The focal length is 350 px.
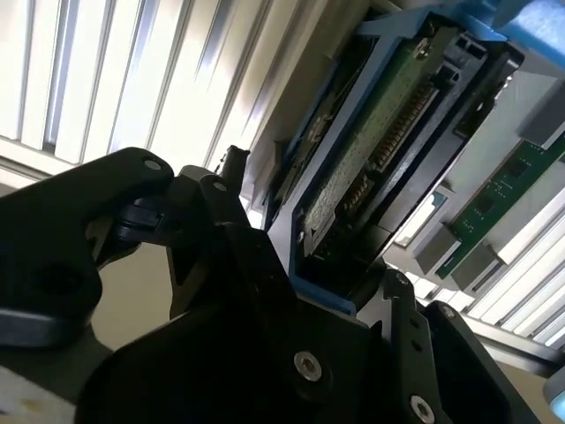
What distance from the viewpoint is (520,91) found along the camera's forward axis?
0.686 feet

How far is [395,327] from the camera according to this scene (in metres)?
0.090

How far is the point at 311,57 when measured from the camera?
20.2 centimetres

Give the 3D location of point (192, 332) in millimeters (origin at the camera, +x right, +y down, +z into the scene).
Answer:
(-18, 25, 70)

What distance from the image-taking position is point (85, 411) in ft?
0.167

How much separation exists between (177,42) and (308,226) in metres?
0.152

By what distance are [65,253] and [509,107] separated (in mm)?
246

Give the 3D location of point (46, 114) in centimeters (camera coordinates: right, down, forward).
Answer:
(-15.0, -6.1, 22.2)

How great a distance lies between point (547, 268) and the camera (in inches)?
11.35

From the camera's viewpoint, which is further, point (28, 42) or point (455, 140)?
point (28, 42)

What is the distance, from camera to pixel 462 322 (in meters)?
0.111

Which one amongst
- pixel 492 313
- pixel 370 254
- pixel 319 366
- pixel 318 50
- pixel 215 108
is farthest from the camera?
pixel 492 313

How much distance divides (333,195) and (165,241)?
0.051 metres

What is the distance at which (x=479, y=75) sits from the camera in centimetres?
7.2

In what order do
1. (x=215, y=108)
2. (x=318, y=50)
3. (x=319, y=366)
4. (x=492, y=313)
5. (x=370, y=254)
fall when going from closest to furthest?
1. (x=319, y=366)
2. (x=370, y=254)
3. (x=318, y=50)
4. (x=215, y=108)
5. (x=492, y=313)

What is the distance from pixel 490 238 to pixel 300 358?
251 mm

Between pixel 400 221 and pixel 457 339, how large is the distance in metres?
0.042

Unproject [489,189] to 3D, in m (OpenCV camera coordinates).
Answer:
(0.141, -0.014, 0.234)

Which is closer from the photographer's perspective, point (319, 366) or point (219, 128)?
point (319, 366)

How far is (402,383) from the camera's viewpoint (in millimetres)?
71

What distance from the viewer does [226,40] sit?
201 millimetres

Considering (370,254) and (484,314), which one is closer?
(370,254)

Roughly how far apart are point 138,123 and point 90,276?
18.5 cm
